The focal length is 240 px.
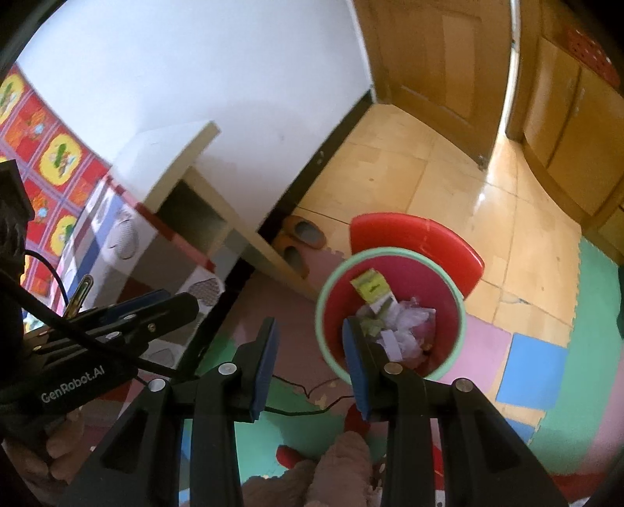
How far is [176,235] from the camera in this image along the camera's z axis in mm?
287

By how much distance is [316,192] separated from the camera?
45.13 inches

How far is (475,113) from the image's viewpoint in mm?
741

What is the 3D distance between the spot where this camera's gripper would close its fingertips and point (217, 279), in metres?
0.261

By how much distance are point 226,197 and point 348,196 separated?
1.815 ft

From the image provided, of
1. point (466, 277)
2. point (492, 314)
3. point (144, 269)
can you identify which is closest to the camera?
point (144, 269)

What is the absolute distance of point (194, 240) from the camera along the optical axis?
15.63 inches

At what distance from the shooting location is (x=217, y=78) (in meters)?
0.543

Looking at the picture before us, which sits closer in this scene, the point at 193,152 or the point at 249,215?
the point at 193,152

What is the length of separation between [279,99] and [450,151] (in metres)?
0.889

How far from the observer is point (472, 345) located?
2.174ft

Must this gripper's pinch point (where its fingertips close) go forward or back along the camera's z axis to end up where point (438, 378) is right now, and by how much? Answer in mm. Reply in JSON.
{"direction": "forward", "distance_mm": 145}

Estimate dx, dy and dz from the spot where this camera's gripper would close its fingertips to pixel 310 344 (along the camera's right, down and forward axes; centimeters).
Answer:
(-0.9, 27.3, 73.7)

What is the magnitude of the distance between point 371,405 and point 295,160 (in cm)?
109.0

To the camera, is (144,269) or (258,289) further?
(258,289)

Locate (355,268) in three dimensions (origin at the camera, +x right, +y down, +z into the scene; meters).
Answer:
(0.076, 0.012, 0.423)

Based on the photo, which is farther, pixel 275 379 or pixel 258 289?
pixel 258 289

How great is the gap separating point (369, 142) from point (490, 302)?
1009 millimetres

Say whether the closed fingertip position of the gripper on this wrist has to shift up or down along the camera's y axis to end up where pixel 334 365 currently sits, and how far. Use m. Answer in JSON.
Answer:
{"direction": "down", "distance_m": 0.118}

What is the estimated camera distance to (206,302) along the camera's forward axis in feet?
1.132

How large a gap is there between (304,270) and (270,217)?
28.7cm

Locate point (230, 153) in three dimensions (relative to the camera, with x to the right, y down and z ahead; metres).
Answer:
(-0.284, -0.375, 0.738)

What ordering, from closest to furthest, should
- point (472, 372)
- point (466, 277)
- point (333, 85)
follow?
point (466, 277), point (472, 372), point (333, 85)

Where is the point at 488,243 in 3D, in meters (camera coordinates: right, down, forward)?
(0.721, -0.076, 0.792)

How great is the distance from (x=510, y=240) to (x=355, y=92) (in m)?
1.161

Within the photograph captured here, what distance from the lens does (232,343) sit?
962mm

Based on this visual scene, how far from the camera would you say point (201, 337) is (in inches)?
37.47
